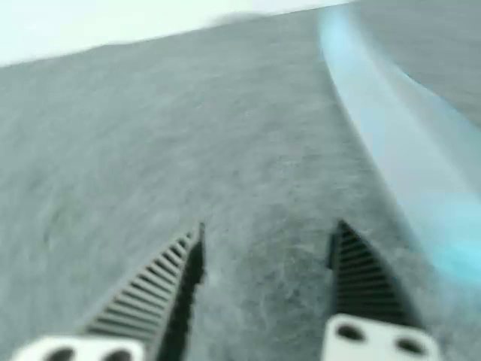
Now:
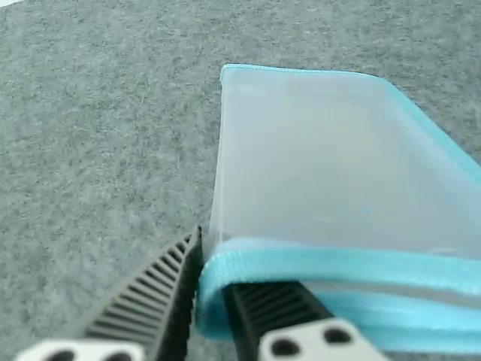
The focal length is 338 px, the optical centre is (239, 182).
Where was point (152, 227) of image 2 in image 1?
hidden
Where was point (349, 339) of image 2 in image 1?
on the gripper
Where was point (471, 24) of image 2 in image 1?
out of view
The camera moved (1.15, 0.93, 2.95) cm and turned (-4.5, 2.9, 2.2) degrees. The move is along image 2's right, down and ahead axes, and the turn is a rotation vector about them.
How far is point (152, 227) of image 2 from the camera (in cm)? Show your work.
Same point in image 1: hidden, so can't triangulate
Depth ≈ 19.9 cm
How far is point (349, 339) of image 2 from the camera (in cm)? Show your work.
Same point in image 1: it moves with the camera, so can't triangulate
Depth ≈ 7.3 cm
